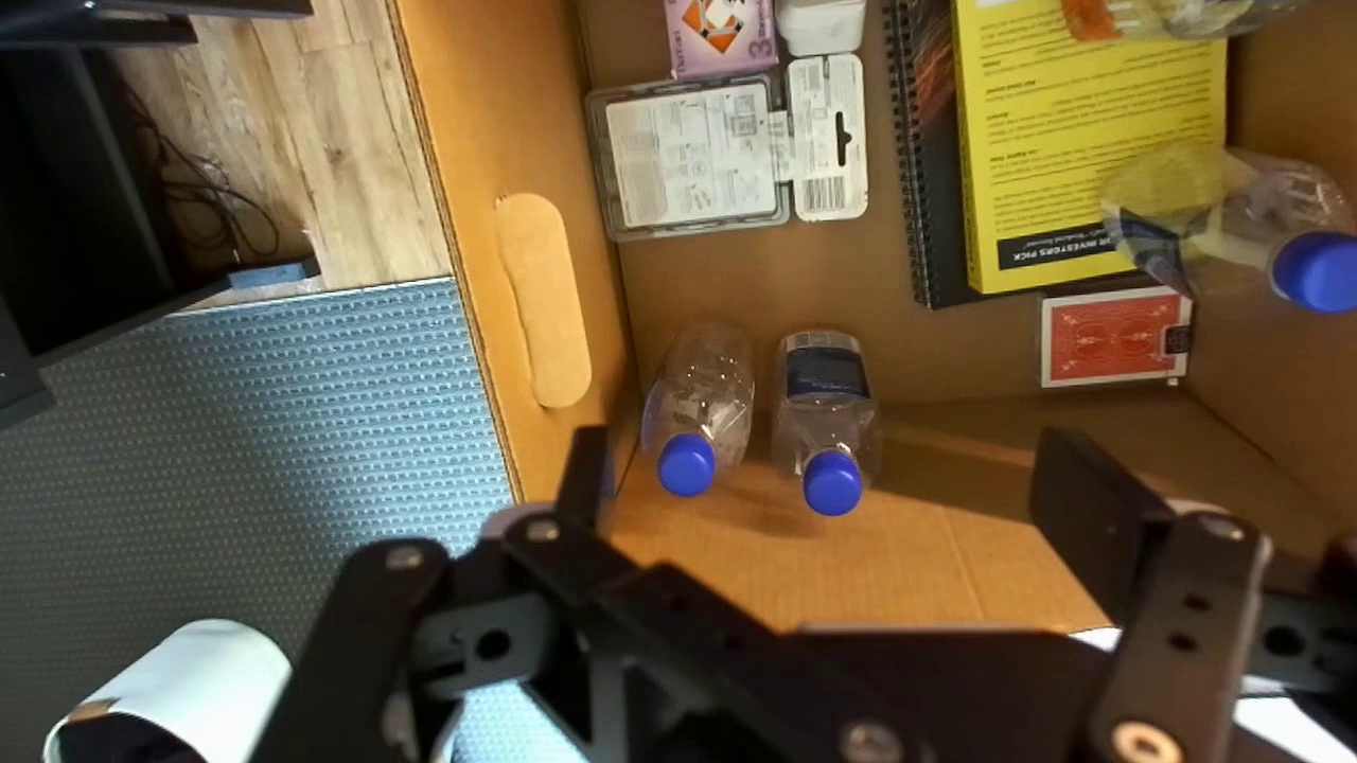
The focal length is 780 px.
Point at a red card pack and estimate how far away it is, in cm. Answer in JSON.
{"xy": [1114, 332], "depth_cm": 52.0}
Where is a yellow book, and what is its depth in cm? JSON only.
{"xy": [1072, 104], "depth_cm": 44.9}
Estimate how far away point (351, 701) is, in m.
0.082
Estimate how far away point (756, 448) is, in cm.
53.5
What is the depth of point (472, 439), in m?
1.592
